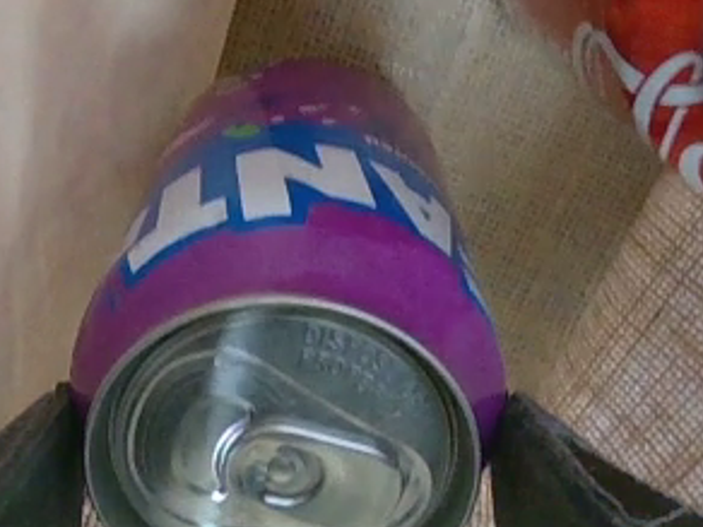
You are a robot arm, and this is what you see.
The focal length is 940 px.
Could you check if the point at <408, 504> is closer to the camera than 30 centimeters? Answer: yes
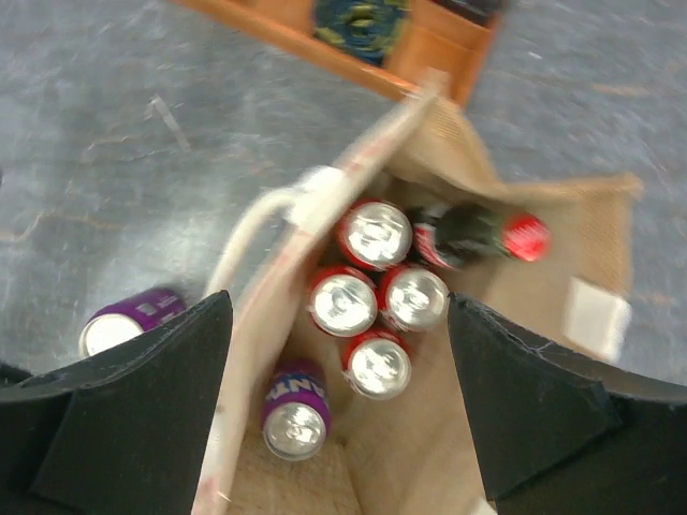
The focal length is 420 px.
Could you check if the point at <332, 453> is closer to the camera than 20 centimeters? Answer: no
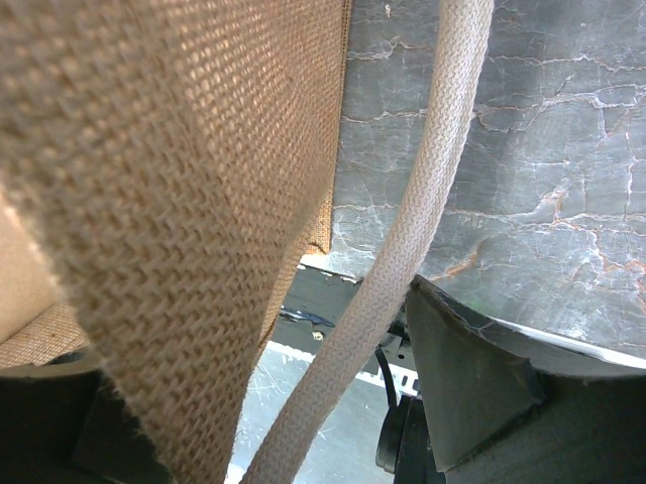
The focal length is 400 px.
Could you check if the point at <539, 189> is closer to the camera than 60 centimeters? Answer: yes
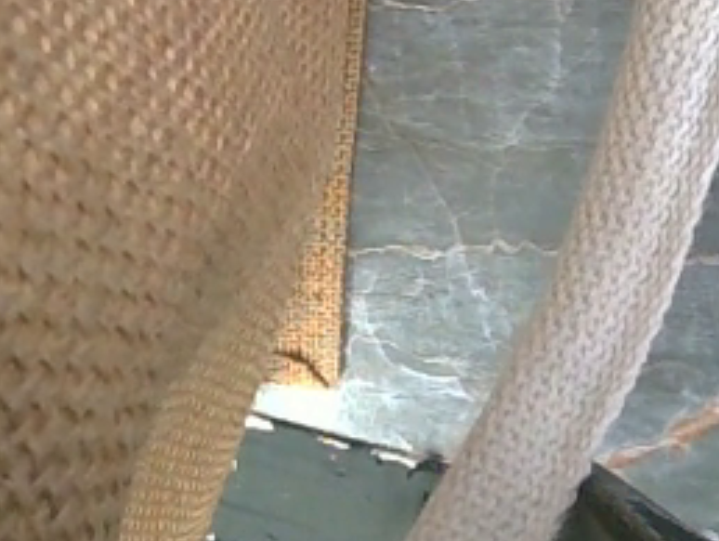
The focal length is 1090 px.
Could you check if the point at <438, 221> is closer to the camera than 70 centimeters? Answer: yes
